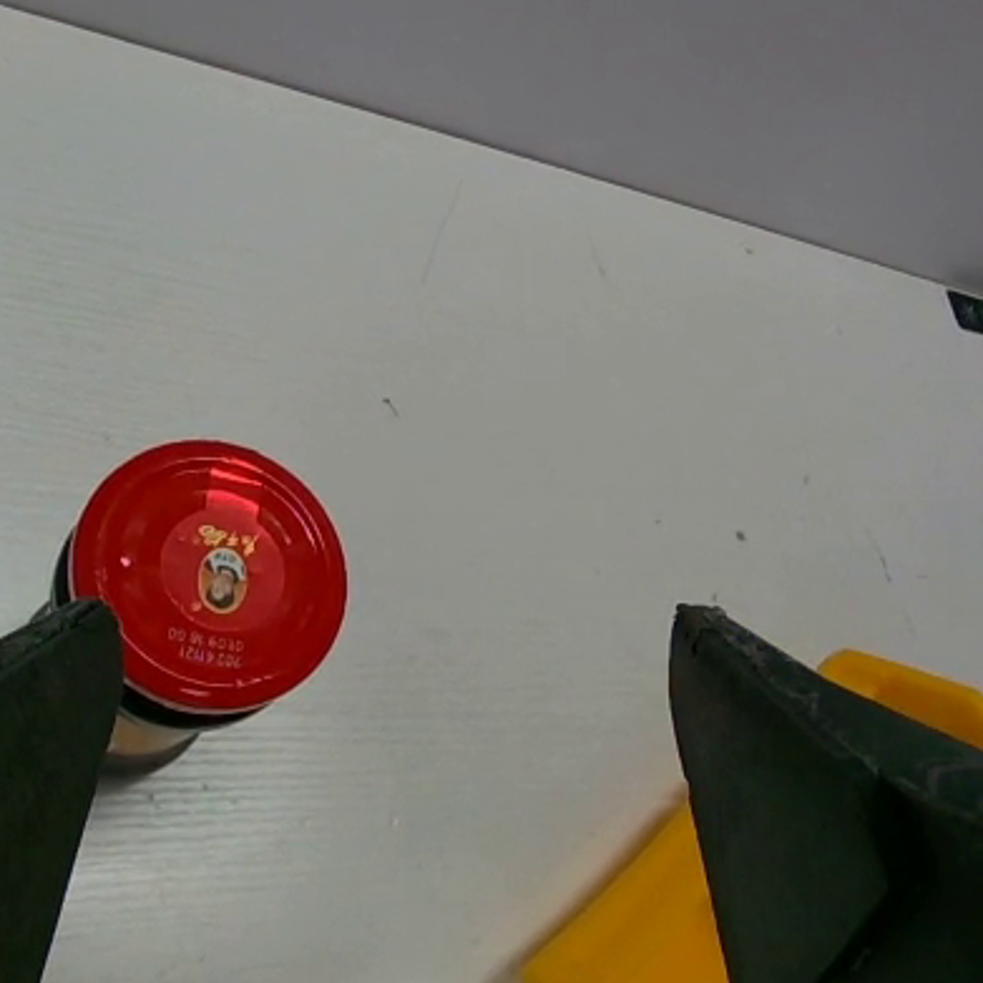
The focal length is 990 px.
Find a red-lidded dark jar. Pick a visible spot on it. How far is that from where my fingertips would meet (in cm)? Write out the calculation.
Where the fingertips would meet: pixel (390, 620), depth ≈ 14.9 cm
Red-lidded dark jar: pixel (212, 551), depth ≈ 23.0 cm
Ahead = object depth - fingertip depth = 23.0 - 14.9 = 8.1 cm
Right of the fingertips ≈ -4.4 cm
Down from the fingertips ≈ -0.7 cm
Total distance = sqrt(ahead^2 + right^2 + down^2) = sqrt(8.1^2 + (-4.4)^2 + (-0.7)^2) = 9.2 cm
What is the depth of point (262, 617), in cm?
23.0
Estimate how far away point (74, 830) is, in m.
0.130
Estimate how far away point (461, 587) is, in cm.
42.2
